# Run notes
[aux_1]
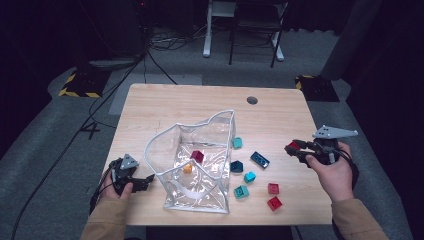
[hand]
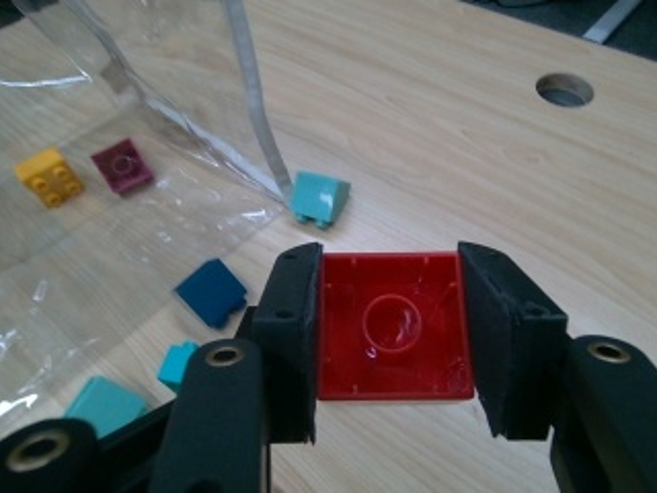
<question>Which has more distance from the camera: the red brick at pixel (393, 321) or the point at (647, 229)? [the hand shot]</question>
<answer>point at (647, 229)</answer>
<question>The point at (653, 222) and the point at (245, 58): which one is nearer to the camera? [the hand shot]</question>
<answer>point at (245, 58)</answer>
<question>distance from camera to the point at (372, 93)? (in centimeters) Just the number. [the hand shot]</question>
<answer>40.1</answer>
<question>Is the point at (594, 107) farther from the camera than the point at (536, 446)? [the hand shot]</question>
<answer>yes</answer>
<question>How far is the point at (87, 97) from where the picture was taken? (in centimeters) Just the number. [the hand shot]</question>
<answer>43.0</answer>
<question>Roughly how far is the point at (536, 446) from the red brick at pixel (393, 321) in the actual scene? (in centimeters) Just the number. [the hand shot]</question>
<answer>18.2</answer>
